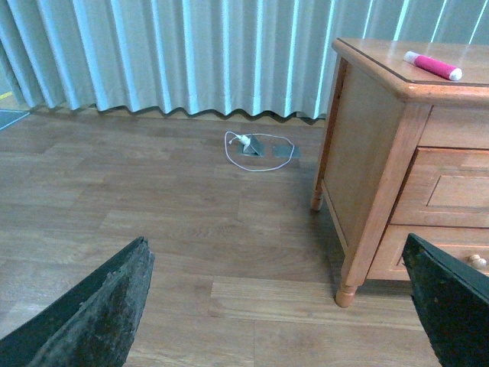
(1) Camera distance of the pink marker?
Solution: 0.401 metres
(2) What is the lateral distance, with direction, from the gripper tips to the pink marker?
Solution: 0.262 metres right
